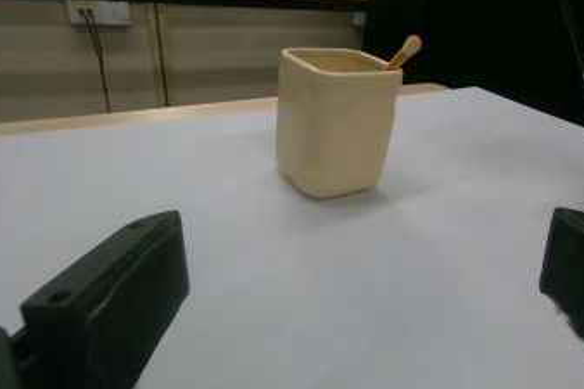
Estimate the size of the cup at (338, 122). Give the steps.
Physical size ≈ 13.5 cm
Edge pixels: (335, 196), (341, 50)
Size in the image = √((341 - 335)² + (196 - 50)²) = 146 px
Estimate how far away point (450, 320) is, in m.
0.23
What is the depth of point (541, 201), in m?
0.37
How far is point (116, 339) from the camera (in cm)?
6.3
